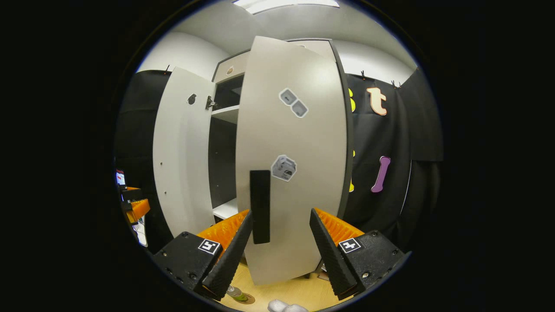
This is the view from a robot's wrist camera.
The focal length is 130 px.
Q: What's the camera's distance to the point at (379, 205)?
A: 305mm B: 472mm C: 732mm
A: C
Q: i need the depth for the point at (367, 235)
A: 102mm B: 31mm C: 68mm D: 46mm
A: C
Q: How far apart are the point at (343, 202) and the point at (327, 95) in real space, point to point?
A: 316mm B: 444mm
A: A
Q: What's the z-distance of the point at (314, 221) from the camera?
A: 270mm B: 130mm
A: B
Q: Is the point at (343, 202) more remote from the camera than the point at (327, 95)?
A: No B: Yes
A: B
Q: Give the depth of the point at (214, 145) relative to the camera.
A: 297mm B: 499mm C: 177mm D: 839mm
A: B
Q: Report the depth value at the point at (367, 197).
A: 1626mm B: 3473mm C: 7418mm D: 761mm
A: D
